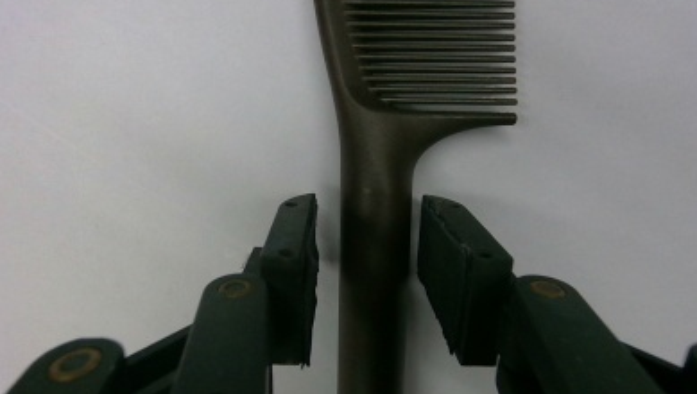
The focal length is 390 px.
What's the distance from my viewpoint to the spot at [291, 85]? A rough figure will do. -> 11 cm
distance from camera to the spot at [438, 8]? A rough figure will do. -> 8 cm
How far back from the lens is the spot at [269, 242]? A rough figure will do. -> 7 cm
How far does the camera sit from the spot at [361, 124]? A rough figure will do. -> 8 cm
Could you tell me how far apart the spot at [151, 294] and the spot at [291, 85] really are? A rough figure will do. -> 8 cm
Estimate, in the real 3D scene, the distance from the spot at [269, 242] to the spot at [20, 310]. A rough figure will do. -> 11 cm
Where along the depth axis is the spot at [20, 310], counting from the camera? A rough figure will do. -> 12 cm
